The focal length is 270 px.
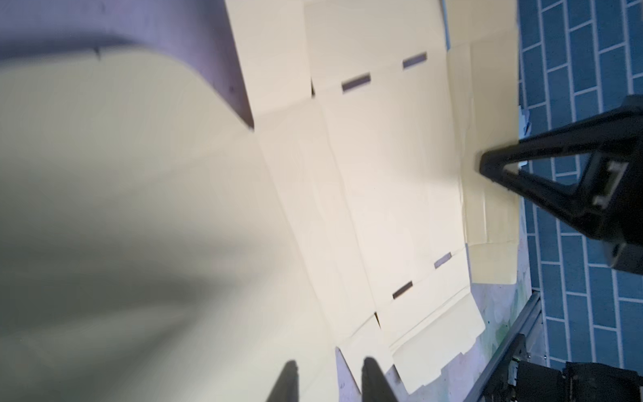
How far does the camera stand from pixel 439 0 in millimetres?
188

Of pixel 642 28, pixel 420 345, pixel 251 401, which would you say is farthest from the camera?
pixel 642 28

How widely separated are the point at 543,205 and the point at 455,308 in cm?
12.0

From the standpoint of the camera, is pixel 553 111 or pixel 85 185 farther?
pixel 553 111

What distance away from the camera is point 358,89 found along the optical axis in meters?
0.170

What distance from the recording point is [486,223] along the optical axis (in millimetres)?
218

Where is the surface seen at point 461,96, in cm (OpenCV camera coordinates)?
(9.8, -6.8, 19.1)

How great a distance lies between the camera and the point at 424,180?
0.202m

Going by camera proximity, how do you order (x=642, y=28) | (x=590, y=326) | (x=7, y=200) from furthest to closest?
(x=590, y=326) > (x=642, y=28) > (x=7, y=200)

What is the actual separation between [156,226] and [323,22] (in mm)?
128

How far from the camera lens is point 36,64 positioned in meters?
0.100

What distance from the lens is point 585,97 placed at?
579mm

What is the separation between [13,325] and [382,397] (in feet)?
0.390

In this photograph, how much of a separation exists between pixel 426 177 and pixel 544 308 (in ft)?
2.295

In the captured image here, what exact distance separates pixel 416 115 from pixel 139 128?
162 millimetres

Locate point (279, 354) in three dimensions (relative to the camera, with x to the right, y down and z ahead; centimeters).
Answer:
(-2.3, 8.1, 15.2)

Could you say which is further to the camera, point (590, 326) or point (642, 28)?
point (590, 326)

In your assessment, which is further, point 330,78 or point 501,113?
point 501,113

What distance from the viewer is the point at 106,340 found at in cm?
10.4

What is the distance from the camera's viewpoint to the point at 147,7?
12.5 centimetres

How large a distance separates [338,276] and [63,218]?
0.450ft

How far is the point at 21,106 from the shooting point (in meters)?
0.096

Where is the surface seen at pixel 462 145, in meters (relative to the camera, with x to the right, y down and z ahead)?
(0.107, -0.038, 0.204)
